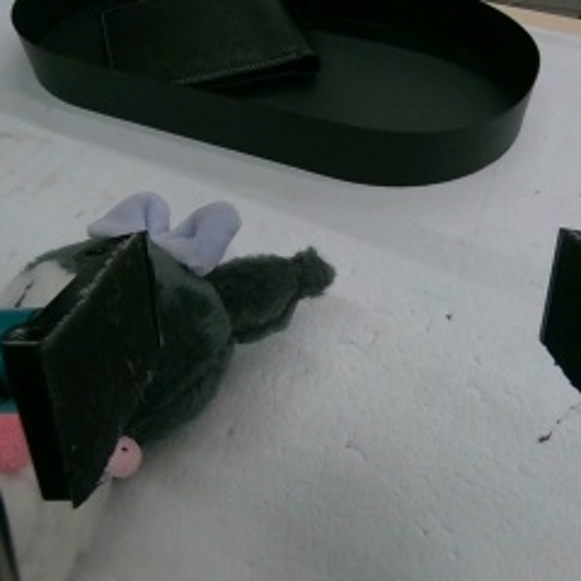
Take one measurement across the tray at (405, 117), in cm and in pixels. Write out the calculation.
Actual size ≈ 25.4 cm
Edges: (52, 93), (528, 93)
Apparent size = 528 - 52 = 476 px
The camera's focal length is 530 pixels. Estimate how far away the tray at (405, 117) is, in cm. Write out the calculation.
Depth = focal length · actual size / apparent size = 530 · 25.4 / 476 = 28.3 cm
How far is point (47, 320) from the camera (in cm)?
7.4
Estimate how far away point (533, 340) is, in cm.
19.1
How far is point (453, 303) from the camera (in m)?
0.202
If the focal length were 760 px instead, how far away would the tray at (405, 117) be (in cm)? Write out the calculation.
Depth = focal length · actual size / apparent size = 760 · 25.4 / 476 = 40.6 cm
